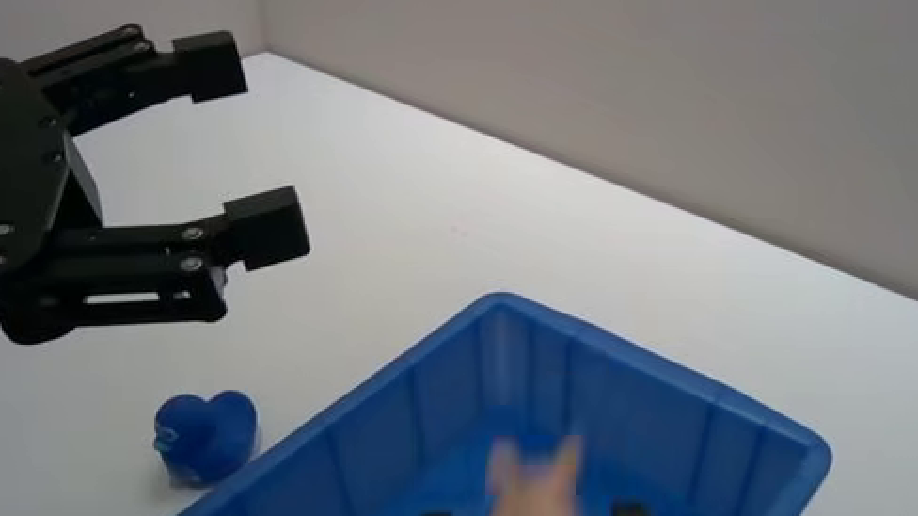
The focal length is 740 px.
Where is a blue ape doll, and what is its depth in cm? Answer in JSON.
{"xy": [207, 434], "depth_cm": 35.5}
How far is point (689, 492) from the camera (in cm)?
35.0
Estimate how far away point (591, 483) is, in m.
0.367
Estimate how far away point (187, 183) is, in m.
0.619
